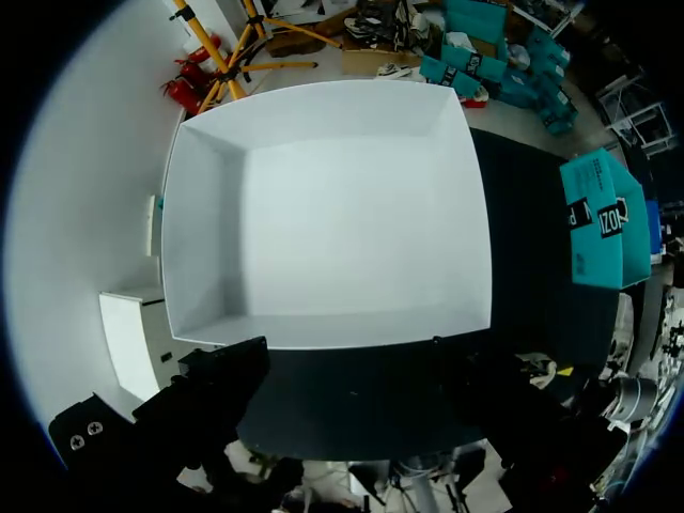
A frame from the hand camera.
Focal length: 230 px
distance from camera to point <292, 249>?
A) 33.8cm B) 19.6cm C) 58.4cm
A)
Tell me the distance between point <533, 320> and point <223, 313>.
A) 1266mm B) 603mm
B)
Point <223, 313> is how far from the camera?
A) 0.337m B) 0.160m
A)
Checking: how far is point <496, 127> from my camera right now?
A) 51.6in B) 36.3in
B)
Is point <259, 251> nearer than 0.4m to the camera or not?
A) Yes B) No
A)
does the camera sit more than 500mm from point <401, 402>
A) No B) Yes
A)
